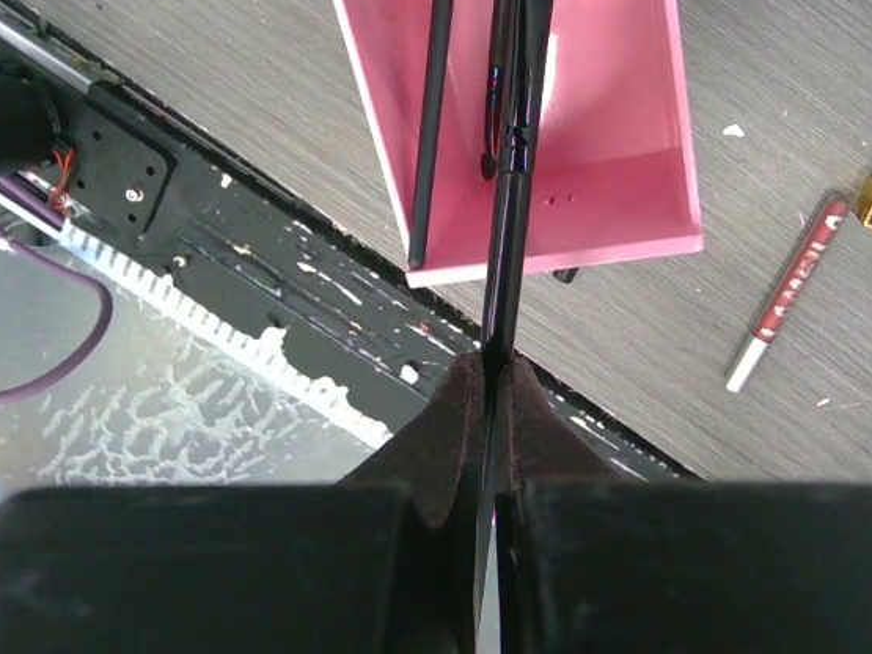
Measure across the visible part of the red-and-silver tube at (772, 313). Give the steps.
Physical size ≈ 13.5 cm
Opposite edges: (728, 389), (841, 197)
Apparent size = √((841 − 728)² + (389 − 197)²) = 223 px
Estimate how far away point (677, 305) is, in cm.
42.0
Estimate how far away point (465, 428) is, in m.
0.099
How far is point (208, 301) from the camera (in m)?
0.481
